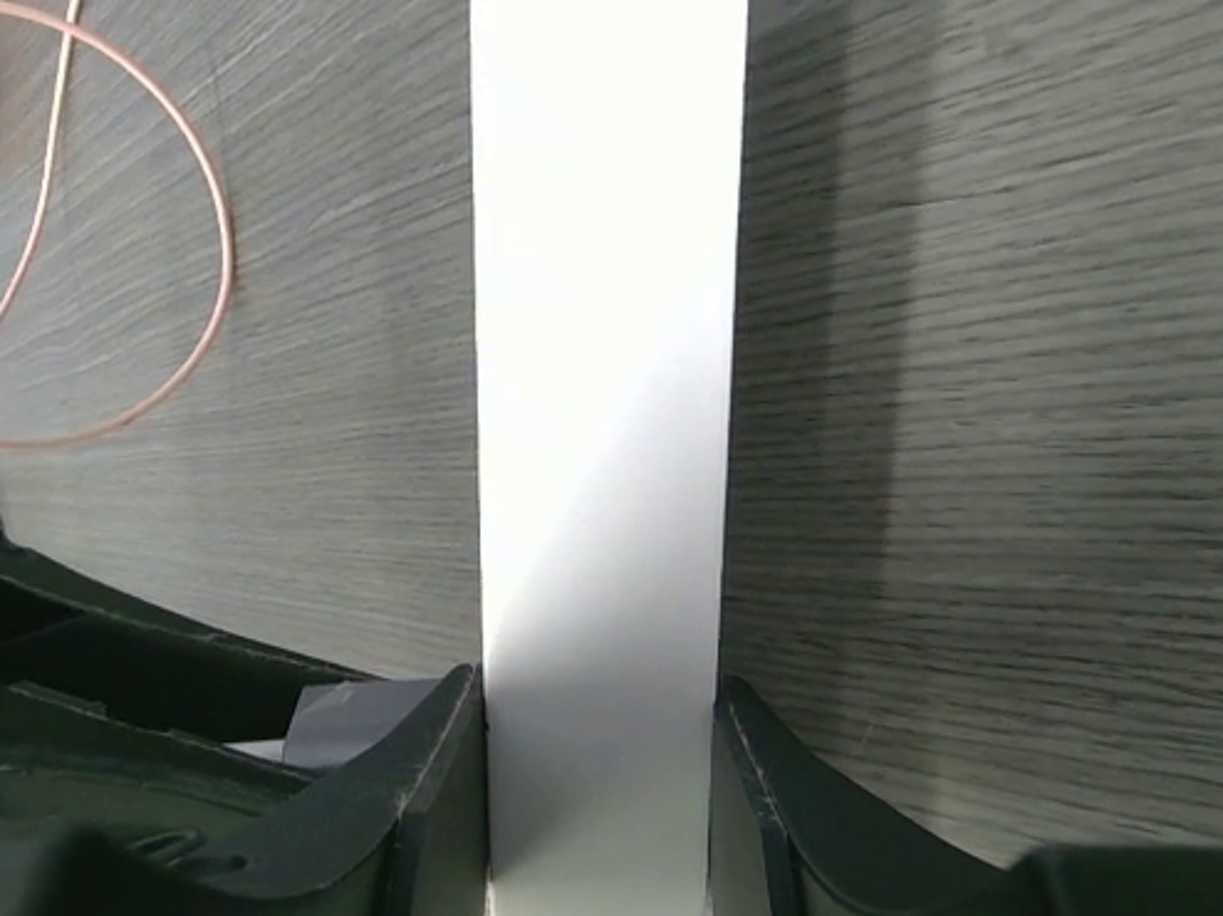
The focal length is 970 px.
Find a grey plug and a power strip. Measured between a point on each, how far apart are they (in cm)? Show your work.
Grey plug: pixel (342, 719), depth ≈ 15.6 cm
Power strip: pixel (600, 481), depth ≈ 12.0 cm
Gap in the image plane ≈ 5.5 cm
Depth gap = 15.6 − 12.0 = 3.6 cm
Total distance = √(gap in the image plane² + depth gap²) = √(5.5² + 3.6²) = 6.6 cm
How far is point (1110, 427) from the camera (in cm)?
12.1
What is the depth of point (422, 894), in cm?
8.7
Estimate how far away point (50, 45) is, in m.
0.374
